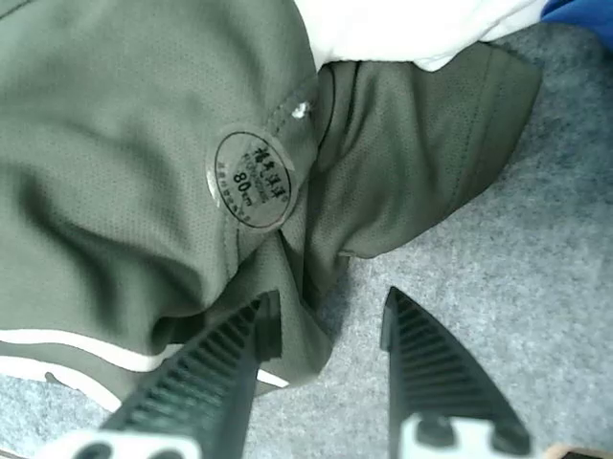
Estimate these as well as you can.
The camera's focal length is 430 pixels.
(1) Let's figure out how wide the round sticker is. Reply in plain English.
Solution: The estimated width of the round sticker is 2.3 centimeters.
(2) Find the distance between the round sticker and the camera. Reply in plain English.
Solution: The round sticker lies at roughly 12.9 centimeters from the camera.
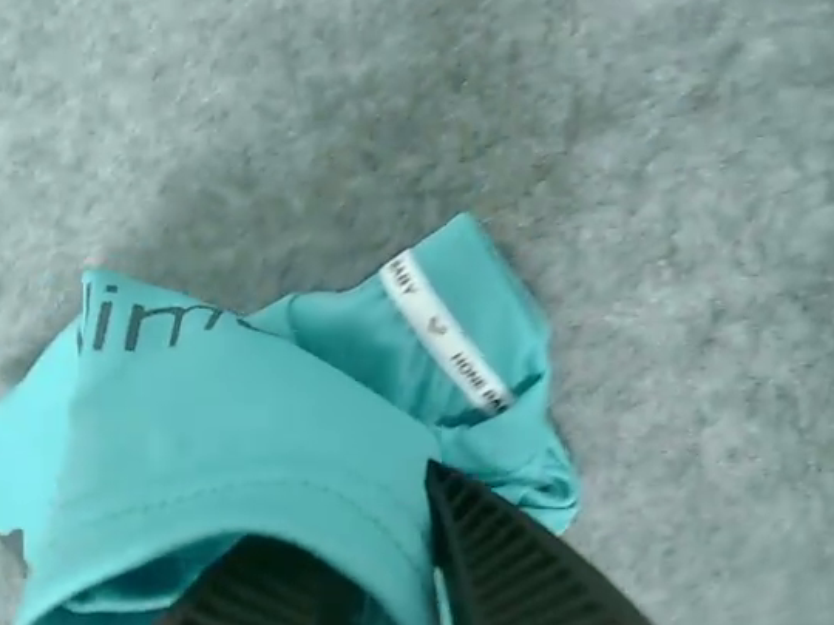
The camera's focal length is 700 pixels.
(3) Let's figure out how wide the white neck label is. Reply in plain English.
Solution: The estimated width of the white neck label is 1.1 centimeters.
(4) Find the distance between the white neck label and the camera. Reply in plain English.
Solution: The white neck label lies at roughly 19.1 centimeters from the camera.
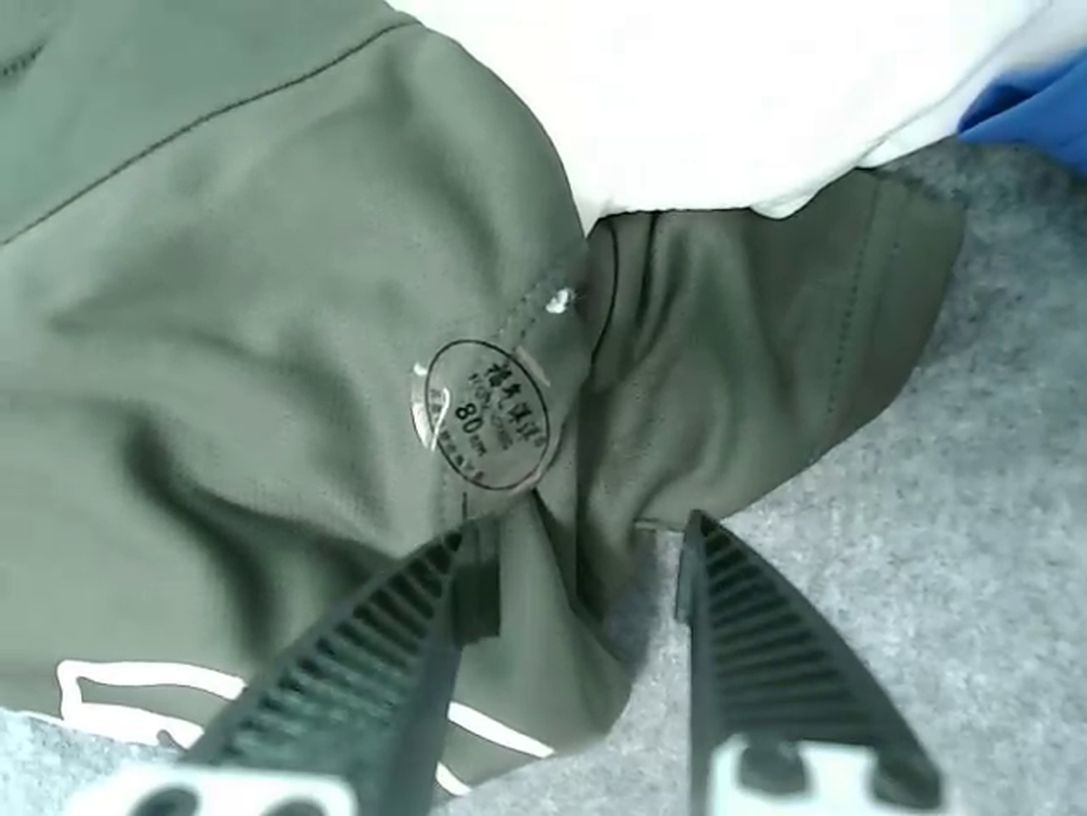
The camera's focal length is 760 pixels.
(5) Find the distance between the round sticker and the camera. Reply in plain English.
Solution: The round sticker lies at roughly 14.4 centimeters from the camera.
